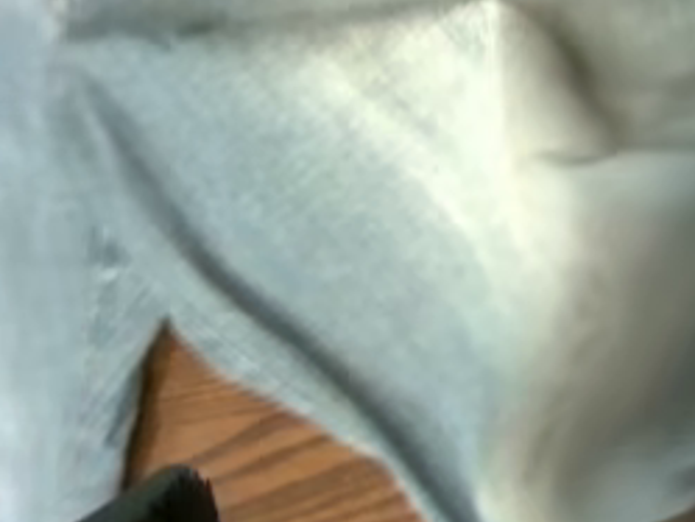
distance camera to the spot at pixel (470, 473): 29 cm
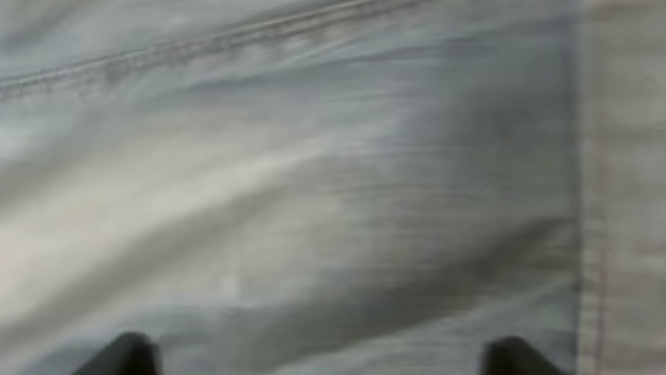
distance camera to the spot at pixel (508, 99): 24 cm
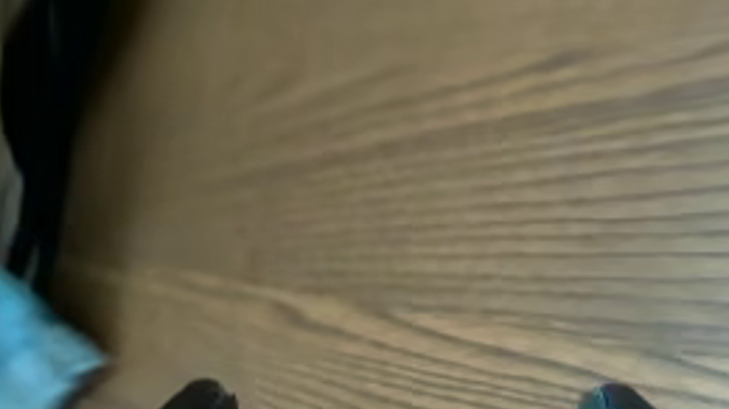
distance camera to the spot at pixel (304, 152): 48 cm
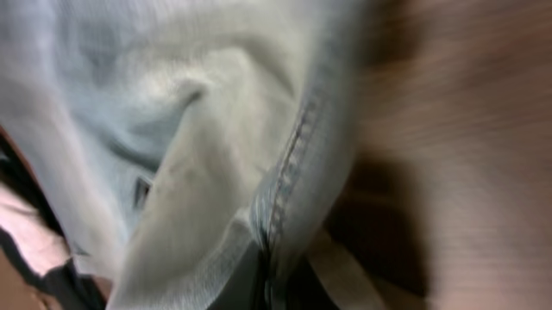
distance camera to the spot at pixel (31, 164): 37 cm
